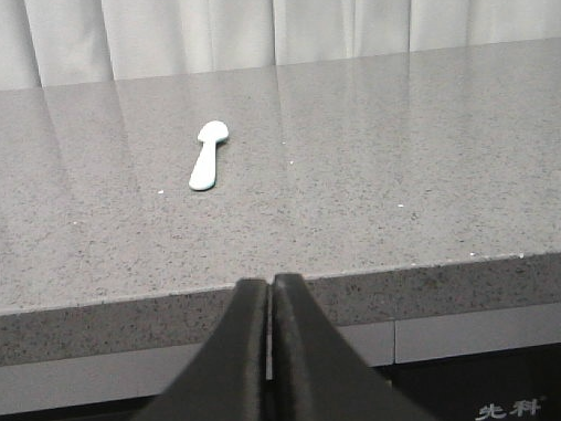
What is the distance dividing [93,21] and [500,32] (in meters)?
0.682

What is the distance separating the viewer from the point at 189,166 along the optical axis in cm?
52.4

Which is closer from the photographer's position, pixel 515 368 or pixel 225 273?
pixel 225 273

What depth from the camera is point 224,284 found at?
343 millimetres

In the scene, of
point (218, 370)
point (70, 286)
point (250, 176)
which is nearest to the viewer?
point (218, 370)

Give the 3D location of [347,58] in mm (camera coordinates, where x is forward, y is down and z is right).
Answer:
(924, -259, 114)

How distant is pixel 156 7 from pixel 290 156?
0.482 m

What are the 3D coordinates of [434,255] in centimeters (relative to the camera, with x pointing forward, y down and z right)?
(35.5, 2.8, 9.8)

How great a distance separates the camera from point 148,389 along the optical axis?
1.248ft

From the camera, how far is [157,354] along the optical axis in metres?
0.364

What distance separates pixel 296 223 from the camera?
0.406 meters

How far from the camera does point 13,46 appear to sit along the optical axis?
0.868m

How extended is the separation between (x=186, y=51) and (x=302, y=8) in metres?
0.206

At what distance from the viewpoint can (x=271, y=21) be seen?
890mm

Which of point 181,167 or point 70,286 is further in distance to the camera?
point 181,167

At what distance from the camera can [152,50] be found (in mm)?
892

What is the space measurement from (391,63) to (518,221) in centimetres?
53.1

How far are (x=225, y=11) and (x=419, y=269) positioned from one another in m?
0.661

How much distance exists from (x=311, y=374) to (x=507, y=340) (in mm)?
354

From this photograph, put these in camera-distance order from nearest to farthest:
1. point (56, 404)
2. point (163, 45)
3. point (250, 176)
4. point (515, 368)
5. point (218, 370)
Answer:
1. point (218, 370)
2. point (56, 404)
3. point (515, 368)
4. point (250, 176)
5. point (163, 45)

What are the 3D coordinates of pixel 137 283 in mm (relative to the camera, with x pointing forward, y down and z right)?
(352, 46, -91)

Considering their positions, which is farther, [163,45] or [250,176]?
[163,45]

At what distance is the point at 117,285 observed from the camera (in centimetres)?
35.1
